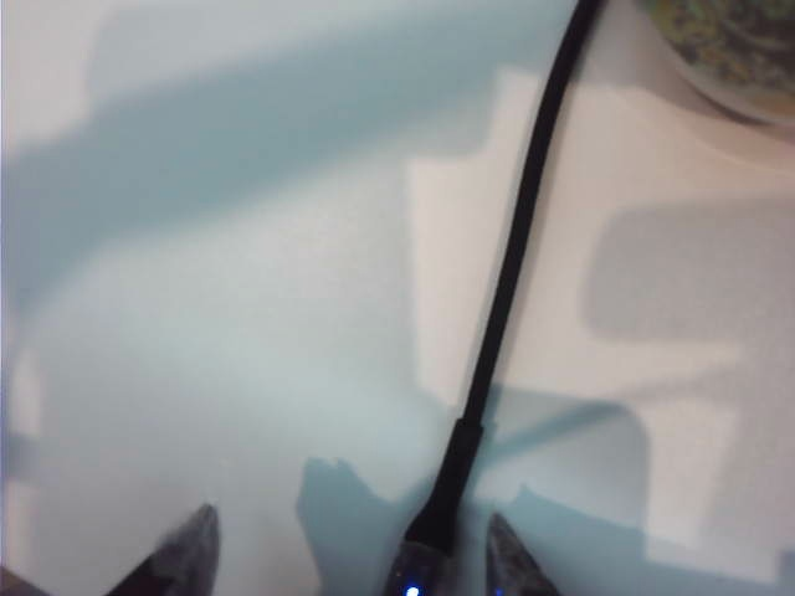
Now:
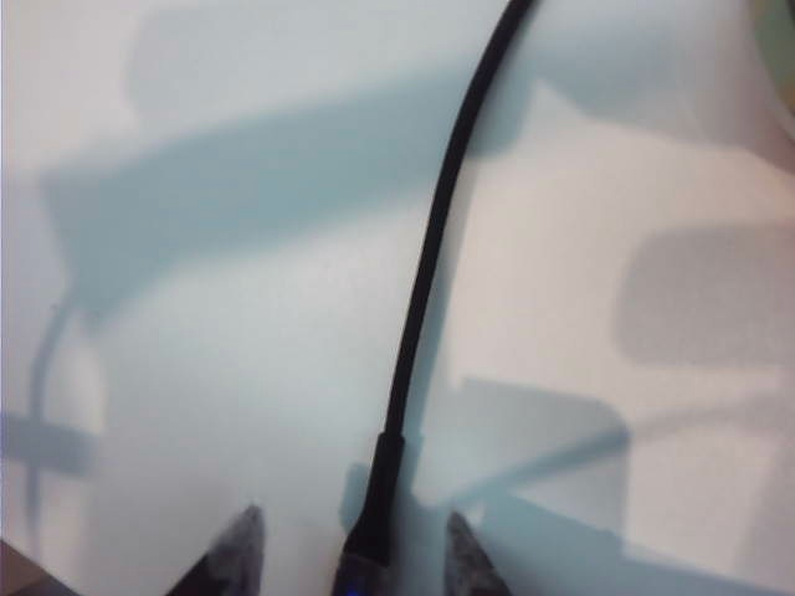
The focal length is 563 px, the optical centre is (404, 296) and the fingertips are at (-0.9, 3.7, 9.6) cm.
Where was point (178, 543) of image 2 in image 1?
[125, 538]
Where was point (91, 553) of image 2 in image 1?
[35, 553]
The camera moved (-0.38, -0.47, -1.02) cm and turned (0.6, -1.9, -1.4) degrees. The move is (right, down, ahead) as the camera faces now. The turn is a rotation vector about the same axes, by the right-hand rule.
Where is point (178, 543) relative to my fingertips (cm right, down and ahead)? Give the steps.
Same point in image 1: (125, 538)
Lens distortion: small
Corrected for the turn = (125, 538) rotated by (-0.6, 1.9, 1.4) degrees = (141, 535)
Parallax in x = 141 - 178 = -37 px
Pixels from centre = 141 - 404 = -263 px
Depth = (focal length * move right - pixels from centre * move ahead) / parallax = (563 * (-0.38) - (-263) * (-1.02)) / (-37) = (-213.94 - 268.26) / (-37) = -482.2 / (-37) = 13.0 cm
Right of the camera = (x - centre x) * depth / focal length = (178 - 404) * 13.0 / 563 = -5.2 cm
Down from the camera = (y - centre y) * depth / focal length = (543 - 296) * 13.0 / 563 = 5.7 cm
From the fingertips = (right, down, depth) - fingertips = (-5.2, 5.7, 13.0) - (-0.9, 3.7, 9.6) = (-4.3, 2.0, 3.4) cm
Is that point where the fingertips would close? no
